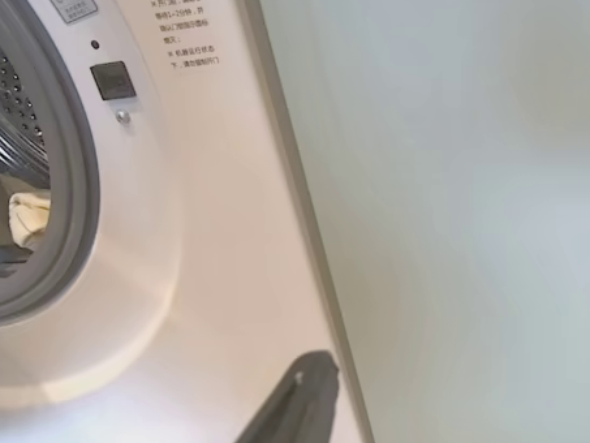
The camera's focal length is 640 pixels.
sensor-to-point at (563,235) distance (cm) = 40.6
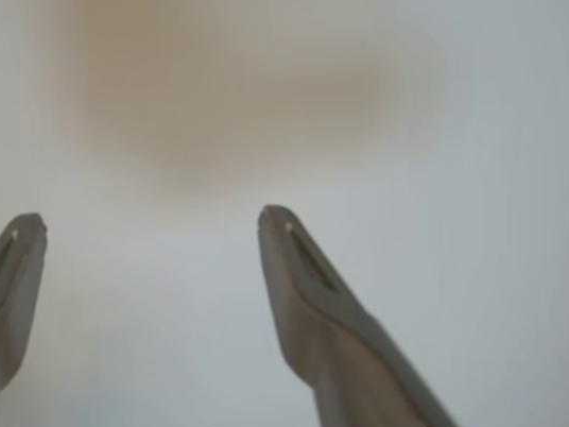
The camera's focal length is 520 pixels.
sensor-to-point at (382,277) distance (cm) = 26.9
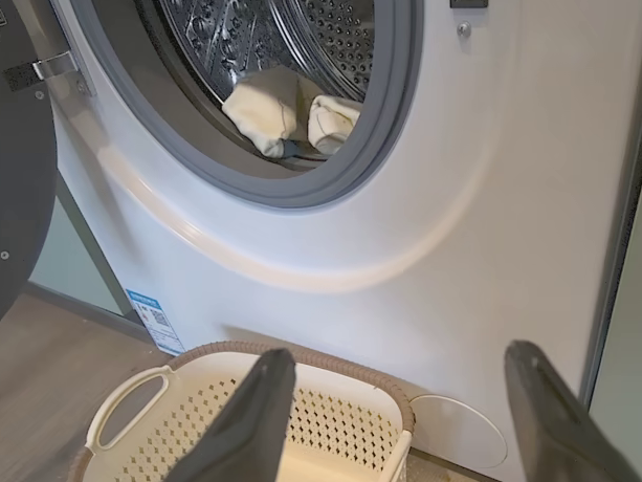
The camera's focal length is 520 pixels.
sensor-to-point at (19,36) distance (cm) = 54.0
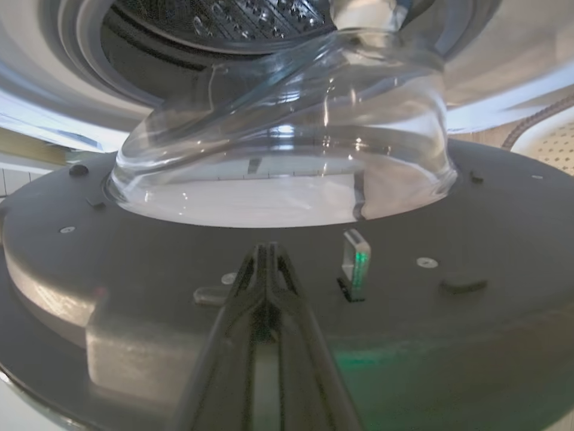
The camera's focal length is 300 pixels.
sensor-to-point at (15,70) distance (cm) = 22.1
